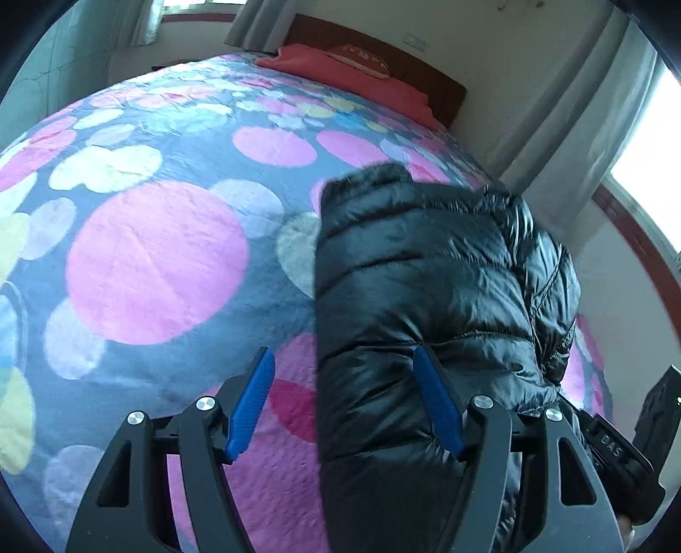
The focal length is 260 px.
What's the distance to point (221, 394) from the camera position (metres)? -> The camera is 0.076 metres from point (221, 394).
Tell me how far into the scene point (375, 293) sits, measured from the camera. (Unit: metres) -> 0.144 metres from the camera.
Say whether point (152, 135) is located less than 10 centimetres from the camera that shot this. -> nope
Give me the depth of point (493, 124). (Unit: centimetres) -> Around 96.6 centimetres.
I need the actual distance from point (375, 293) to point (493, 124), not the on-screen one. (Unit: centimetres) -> That's roughly 137.9 centimetres.
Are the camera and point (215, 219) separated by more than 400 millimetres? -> nope
